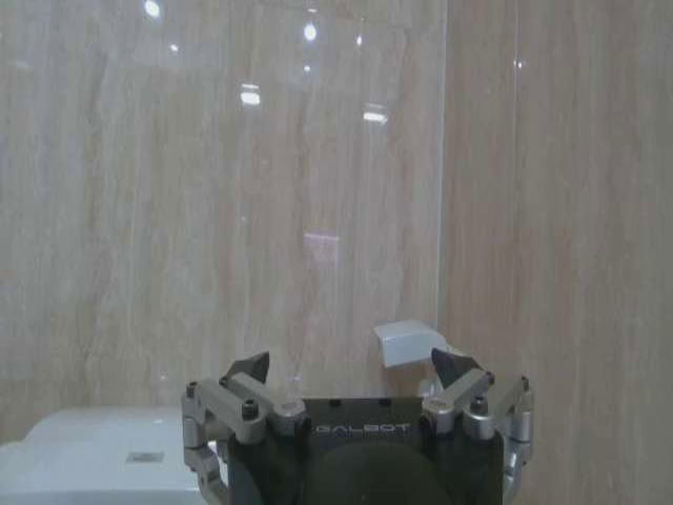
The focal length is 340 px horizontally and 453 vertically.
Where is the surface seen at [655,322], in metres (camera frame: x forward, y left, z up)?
(0.291, -0.274, -0.043)

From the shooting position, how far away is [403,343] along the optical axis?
22.21 inches

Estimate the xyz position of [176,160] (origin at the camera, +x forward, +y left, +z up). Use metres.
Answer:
(0.689, 0.329, 0.146)

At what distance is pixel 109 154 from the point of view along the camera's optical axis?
2.209 feet

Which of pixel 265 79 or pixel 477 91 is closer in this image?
pixel 477 91

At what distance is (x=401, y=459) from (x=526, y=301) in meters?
0.434

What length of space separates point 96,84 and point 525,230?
80.4cm

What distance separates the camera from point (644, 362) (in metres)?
0.301

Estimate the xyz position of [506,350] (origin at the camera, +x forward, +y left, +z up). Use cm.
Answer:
(51.0, -25.2, -10.6)

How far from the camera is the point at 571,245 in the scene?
389 mm

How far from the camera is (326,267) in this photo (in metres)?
0.706

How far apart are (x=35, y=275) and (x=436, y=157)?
2.686 feet

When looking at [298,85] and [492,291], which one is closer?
[492,291]

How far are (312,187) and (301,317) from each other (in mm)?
202

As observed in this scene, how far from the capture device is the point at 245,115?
2.325ft

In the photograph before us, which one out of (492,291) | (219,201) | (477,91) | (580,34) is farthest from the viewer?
(219,201)

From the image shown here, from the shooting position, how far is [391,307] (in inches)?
27.91

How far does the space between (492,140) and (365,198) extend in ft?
0.852

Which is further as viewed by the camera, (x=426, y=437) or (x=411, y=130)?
(x=411, y=130)

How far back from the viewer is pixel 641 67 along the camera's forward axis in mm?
310

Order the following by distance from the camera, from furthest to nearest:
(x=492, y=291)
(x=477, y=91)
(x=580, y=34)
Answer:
(x=477, y=91) → (x=492, y=291) → (x=580, y=34)

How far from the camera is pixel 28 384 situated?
2.051ft

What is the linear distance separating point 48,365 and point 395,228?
2.291ft
